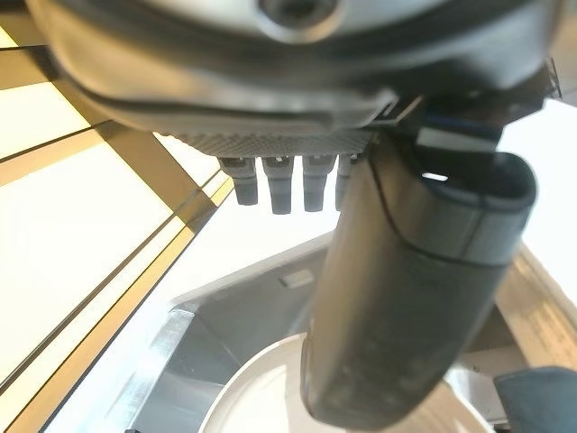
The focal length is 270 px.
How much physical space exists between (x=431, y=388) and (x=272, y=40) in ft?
0.255

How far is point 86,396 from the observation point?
1.007 ft

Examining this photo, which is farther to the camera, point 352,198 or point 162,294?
point 162,294

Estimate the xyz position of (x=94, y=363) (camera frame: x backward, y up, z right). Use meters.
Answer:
(-0.359, -0.177, -0.273)

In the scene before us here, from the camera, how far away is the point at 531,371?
123 mm

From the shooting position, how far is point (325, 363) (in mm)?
74

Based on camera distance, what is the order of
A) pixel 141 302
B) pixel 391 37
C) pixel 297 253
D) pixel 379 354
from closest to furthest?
pixel 391 37 < pixel 379 354 < pixel 297 253 < pixel 141 302

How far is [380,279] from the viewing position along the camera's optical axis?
52 millimetres

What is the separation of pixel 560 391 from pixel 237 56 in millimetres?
164

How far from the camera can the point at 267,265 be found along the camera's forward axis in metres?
0.357

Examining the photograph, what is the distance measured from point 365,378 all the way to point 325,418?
3.2cm

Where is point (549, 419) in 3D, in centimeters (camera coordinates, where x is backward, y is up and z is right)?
(-10.8, -7.7, 10.1)

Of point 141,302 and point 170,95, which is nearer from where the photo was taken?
point 170,95

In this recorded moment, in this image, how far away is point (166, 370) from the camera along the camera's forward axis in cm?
34.5

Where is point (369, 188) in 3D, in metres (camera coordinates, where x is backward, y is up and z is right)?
(-0.054, 0.008, 0.013)

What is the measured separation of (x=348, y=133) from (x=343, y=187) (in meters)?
0.060

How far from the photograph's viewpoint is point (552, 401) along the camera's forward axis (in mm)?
111

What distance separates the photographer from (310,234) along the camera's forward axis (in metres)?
0.330

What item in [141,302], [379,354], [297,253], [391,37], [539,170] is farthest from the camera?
[141,302]

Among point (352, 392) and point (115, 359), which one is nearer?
point (352, 392)

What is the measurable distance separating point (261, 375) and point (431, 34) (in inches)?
8.58

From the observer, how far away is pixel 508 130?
25.3 cm

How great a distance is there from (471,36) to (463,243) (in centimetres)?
3.1
